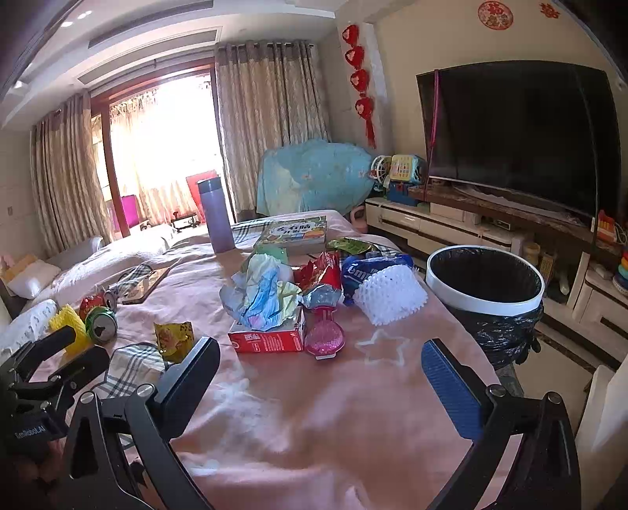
the red box near 267,339 distance to camera: 0.26 m
the surface at 324,379 z distance from camera: 0.22 m
the surface at 387,150 depth: 1.79 m
shallower of the surface at 380,146 and the surface at 452,283: The surface at 452,283
the surface at 234,190 range from camera: 2.31 m
viewer distance to the surface at 196,212: 3.38 m
